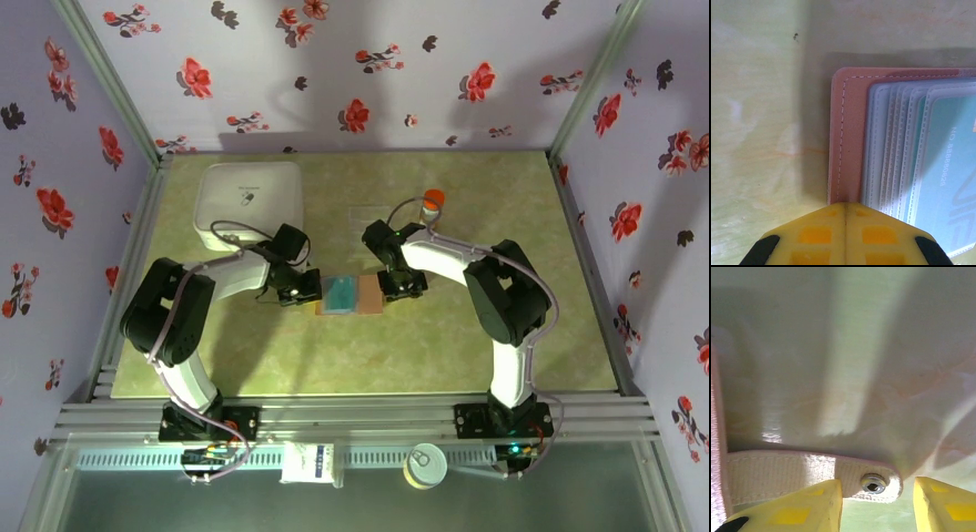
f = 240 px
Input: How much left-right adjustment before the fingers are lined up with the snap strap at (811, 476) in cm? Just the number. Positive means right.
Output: -2.6
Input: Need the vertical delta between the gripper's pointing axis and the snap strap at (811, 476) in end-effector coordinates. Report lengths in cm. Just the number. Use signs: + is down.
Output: -0.6
